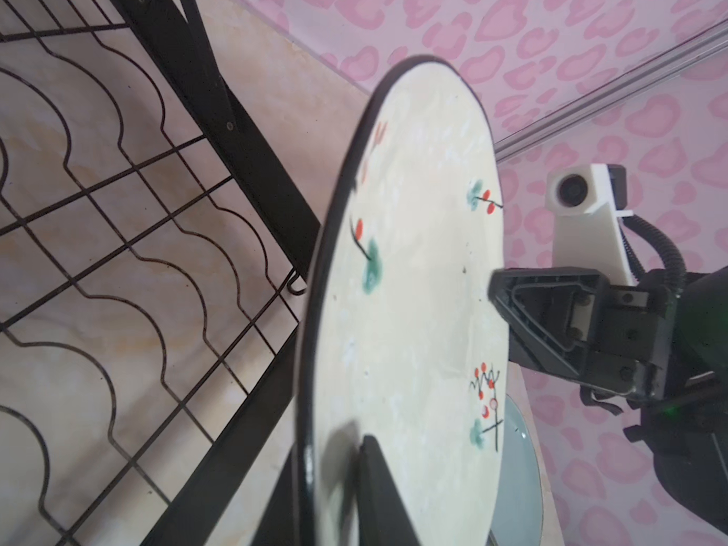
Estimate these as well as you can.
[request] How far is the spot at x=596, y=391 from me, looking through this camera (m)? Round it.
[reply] 0.24 metres
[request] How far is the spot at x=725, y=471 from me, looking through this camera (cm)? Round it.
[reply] 25 centimetres
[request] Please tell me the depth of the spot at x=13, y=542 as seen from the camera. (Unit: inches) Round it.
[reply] 6 inches
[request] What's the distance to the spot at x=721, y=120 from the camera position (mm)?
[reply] 611 millimetres
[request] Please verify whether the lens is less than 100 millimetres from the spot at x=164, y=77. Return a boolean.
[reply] false
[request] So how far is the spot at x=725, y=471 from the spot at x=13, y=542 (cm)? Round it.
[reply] 39 centimetres
